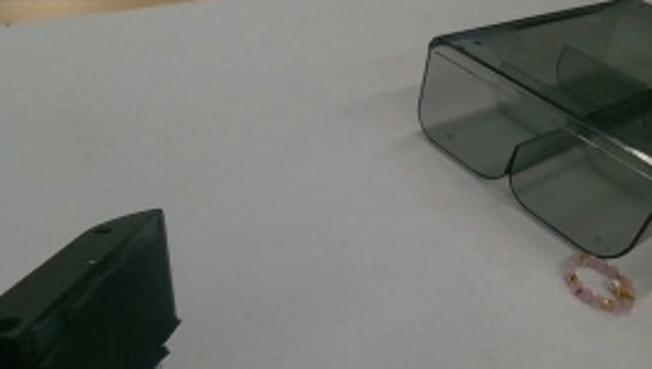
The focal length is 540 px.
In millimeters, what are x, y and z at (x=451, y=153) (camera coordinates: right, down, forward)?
(62, -15, 262)

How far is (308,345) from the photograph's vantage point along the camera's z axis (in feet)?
0.552

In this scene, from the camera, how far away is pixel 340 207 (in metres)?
0.225

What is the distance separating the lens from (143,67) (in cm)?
30.8

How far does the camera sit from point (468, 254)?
0.208 meters

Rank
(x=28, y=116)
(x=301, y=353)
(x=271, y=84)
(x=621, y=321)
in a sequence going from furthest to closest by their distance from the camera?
(x=271, y=84) > (x=28, y=116) > (x=621, y=321) > (x=301, y=353)

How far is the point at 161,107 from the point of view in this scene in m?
0.275

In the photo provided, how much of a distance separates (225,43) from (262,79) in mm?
52

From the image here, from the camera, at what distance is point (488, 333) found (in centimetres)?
17.7

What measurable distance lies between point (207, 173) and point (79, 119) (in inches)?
2.87

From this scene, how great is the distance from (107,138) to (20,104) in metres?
0.052

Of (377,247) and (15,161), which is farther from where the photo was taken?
(15,161)

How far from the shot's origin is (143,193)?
0.724 feet

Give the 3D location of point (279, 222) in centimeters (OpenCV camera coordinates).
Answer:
(-1.8, 1.5, 21.4)

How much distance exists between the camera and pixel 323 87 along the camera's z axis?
0.310 meters

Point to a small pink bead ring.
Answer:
(599, 284)

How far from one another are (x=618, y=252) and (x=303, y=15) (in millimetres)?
272

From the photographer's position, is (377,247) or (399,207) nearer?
(377,247)
